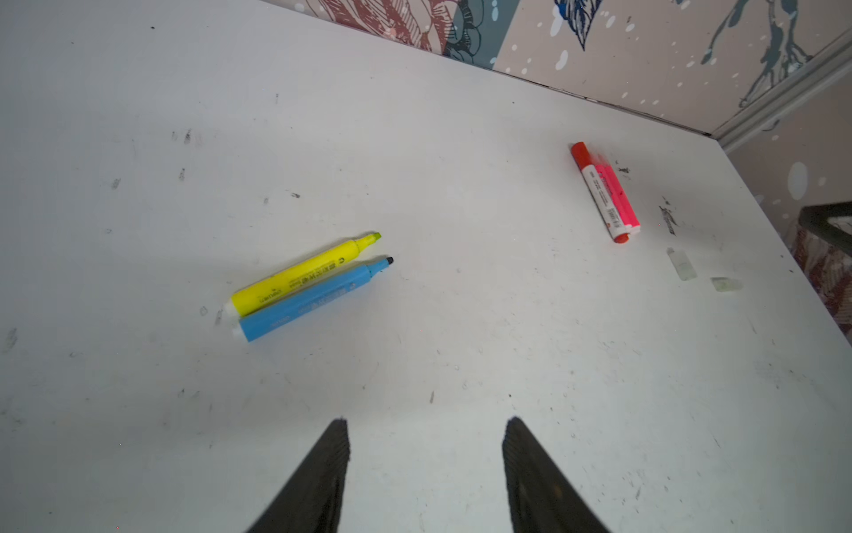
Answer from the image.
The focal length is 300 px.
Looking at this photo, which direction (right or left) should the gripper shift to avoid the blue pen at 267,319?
right
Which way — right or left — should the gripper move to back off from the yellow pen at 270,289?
right
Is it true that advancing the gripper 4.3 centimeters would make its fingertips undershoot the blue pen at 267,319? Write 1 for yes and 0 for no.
1
